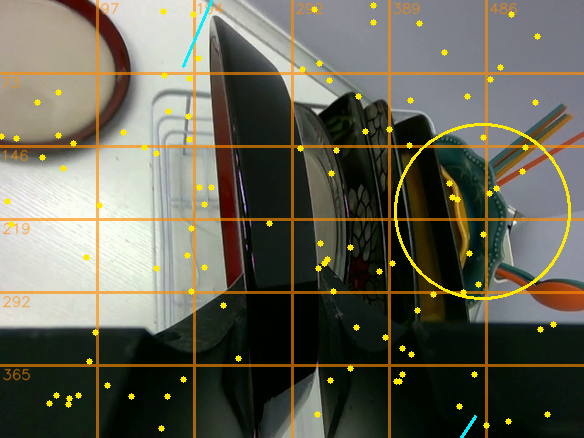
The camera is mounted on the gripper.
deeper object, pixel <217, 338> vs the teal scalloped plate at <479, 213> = teal scalloped plate at <479, 213>
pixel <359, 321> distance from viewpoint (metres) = 0.082
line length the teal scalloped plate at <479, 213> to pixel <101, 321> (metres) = 0.378
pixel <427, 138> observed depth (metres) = 0.280
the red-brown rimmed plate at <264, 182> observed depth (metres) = 0.105
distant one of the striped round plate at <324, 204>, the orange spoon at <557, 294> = orange spoon
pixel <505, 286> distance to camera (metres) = 0.565
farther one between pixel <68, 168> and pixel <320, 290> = pixel <68, 168>
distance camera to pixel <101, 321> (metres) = 0.362
